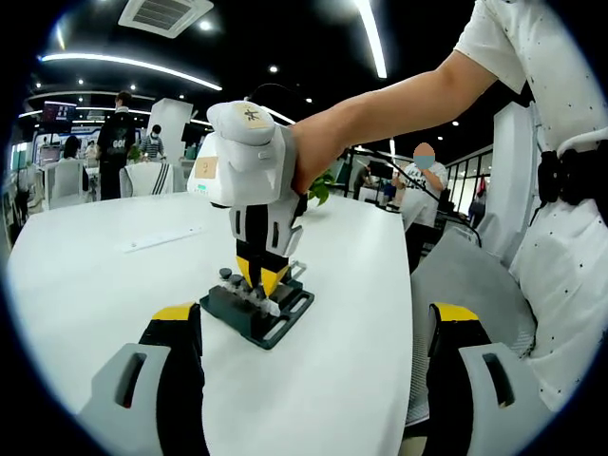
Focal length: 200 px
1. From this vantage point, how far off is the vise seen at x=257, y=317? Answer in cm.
I'd estimate 22.3 centimetres.
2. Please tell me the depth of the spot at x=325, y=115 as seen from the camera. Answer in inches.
6.3 inches.
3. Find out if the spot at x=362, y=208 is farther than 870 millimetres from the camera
Yep.
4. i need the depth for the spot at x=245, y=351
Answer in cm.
20.1 centimetres, roughly.
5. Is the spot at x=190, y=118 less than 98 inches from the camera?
Nope.
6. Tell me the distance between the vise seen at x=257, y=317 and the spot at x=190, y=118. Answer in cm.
Straight line: 596.4 centimetres.
